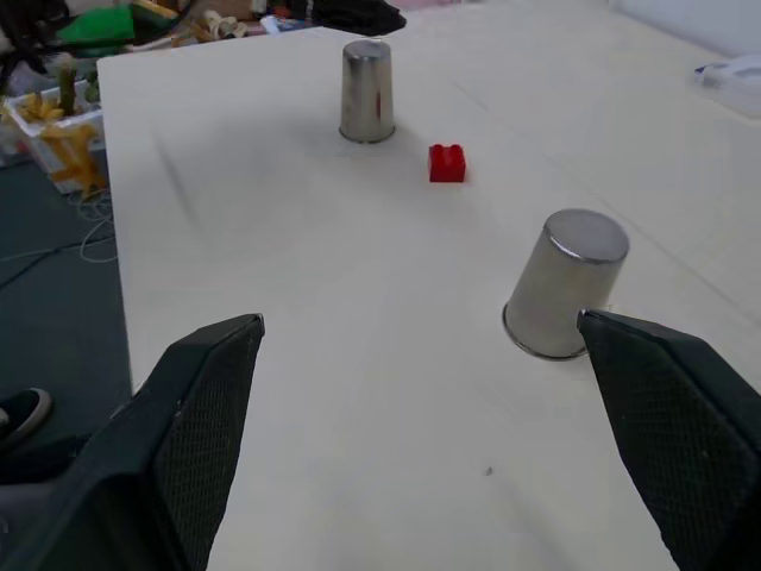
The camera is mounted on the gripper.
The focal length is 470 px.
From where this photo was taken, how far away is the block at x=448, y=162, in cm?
41.3

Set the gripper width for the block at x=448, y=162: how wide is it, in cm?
3.2

